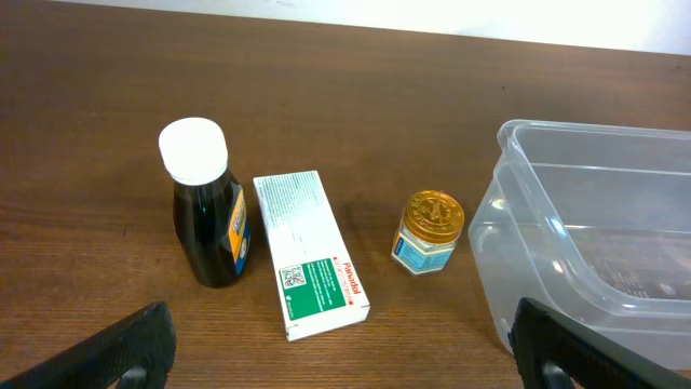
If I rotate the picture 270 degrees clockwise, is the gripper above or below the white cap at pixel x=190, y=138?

Above

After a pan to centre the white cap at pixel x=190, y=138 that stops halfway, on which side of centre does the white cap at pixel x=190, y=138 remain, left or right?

Left

